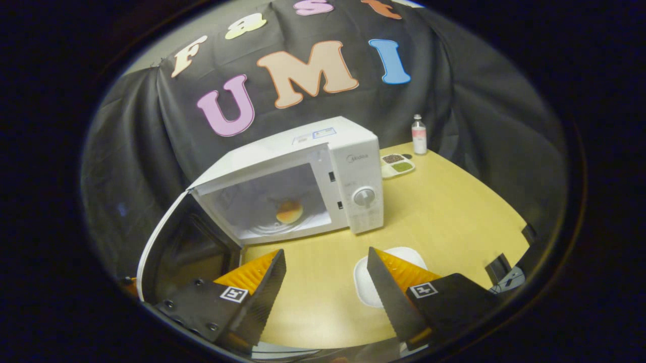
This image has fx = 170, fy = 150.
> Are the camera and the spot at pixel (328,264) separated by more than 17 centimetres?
Yes.
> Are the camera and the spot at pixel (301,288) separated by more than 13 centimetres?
Yes.
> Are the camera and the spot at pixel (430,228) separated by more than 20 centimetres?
Yes.
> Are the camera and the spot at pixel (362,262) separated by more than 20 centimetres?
Yes.
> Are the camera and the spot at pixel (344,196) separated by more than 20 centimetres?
Yes.
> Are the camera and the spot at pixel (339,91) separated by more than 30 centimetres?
Yes.
